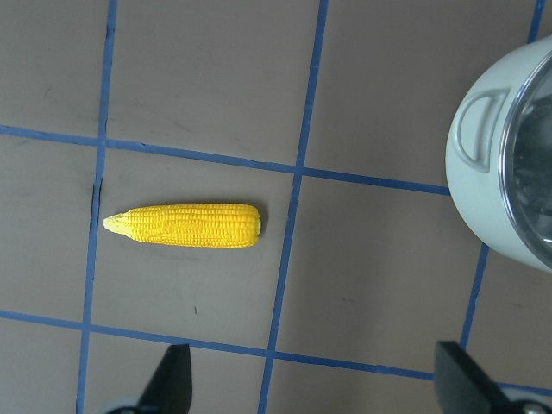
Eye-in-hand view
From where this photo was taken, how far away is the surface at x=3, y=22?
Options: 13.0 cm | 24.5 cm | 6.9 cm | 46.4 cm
46.4 cm
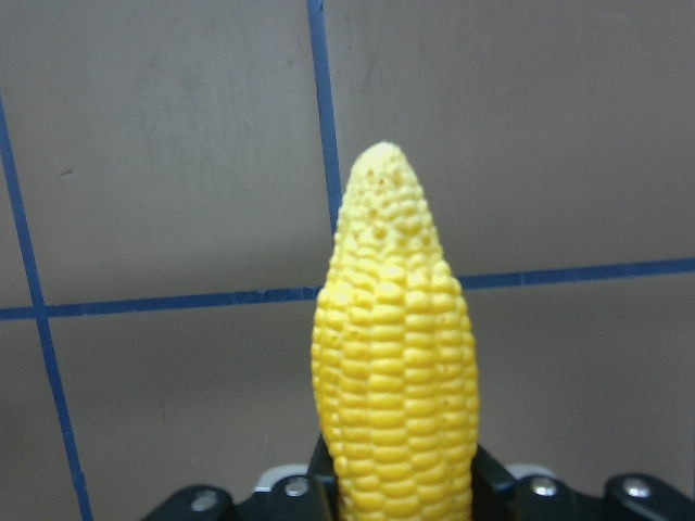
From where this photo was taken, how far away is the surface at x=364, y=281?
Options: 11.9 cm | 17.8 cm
11.9 cm
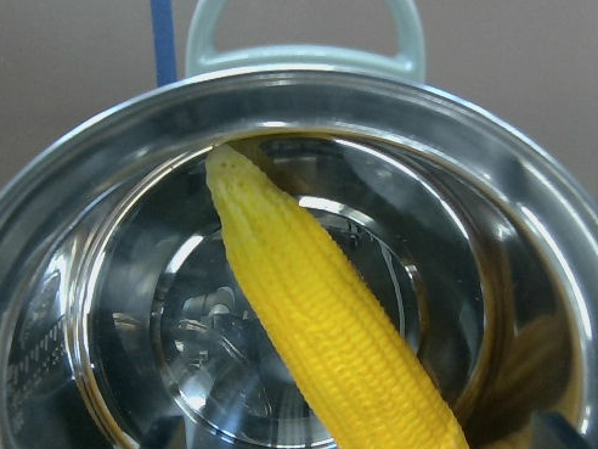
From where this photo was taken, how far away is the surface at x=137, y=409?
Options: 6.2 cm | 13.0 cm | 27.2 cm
27.2 cm
